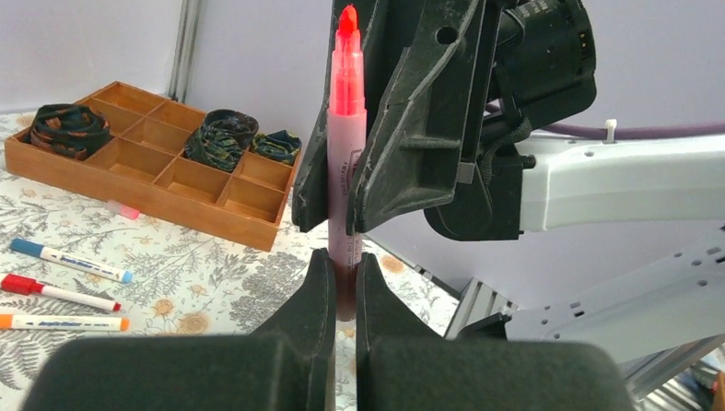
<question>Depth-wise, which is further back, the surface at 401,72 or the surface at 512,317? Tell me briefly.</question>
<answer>The surface at 512,317 is more distant.</answer>
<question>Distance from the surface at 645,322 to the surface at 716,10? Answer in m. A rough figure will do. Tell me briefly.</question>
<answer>I get 0.42 m.</answer>
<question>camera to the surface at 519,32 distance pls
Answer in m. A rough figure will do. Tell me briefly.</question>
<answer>Looks like 0.22 m.</answer>
